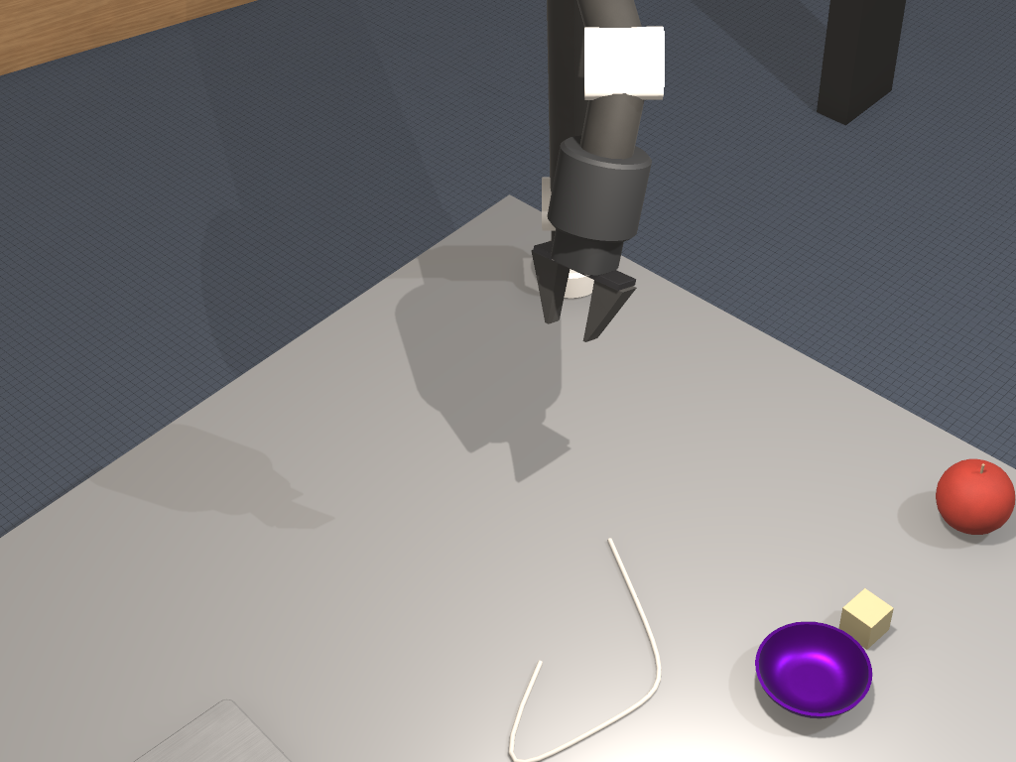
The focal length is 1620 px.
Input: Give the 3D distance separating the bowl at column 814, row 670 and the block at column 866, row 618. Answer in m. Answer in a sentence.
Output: The actual distance between the bowl at column 814, row 670 and the block at column 866, row 618 is close to 0.06 m.
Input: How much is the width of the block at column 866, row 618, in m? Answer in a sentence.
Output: The real width of the block at column 866, row 618 is roughly 0.04 m.
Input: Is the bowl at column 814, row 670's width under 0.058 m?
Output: no
